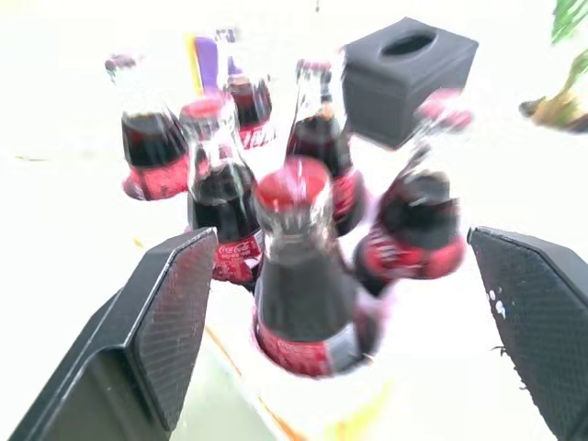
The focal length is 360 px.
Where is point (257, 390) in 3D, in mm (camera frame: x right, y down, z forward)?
(-15, 78, 165)

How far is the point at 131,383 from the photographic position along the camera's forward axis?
0.200 feet

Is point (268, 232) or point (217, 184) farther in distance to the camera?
point (217, 184)

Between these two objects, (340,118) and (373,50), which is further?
(373,50)

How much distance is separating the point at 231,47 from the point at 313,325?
8.31 inches

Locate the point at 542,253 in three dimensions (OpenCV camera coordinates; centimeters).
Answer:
(5.1, 0.7, 7.3)

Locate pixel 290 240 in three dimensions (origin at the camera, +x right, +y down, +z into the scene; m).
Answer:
(0.000, 0.007, 0.135)

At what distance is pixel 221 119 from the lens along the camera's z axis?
174 millimetres

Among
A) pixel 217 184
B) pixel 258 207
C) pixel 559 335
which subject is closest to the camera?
pixel 559 335

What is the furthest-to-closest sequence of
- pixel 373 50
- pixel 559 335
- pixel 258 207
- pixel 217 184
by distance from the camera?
1. pixel 373 50
2. pixel 217 184
3. pixel 258 207
4. pixel 559 335

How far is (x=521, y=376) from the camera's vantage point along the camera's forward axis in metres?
0.078

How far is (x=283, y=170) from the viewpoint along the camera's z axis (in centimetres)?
13.4

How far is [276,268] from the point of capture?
0.475 feet

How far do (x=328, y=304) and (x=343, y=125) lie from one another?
0.419 feet

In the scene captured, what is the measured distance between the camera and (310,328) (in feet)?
0.501

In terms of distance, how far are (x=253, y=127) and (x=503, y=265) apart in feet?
0.795

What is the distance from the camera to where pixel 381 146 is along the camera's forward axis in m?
0.485

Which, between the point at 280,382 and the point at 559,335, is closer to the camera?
the point at 559,335

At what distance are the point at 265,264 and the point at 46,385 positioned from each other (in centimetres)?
10.2

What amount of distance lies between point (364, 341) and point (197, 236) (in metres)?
0.118

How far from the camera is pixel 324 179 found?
0.133 metres

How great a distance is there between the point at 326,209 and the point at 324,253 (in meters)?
0.019

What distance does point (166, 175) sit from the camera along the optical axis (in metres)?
0.251
